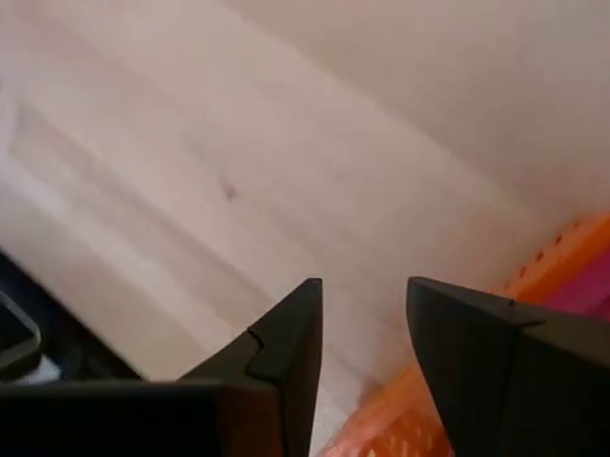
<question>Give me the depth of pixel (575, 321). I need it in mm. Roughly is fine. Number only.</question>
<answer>59</answer>
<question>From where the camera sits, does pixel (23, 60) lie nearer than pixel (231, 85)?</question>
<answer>no</answer>
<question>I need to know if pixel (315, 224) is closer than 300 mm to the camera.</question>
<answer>yes</answer>
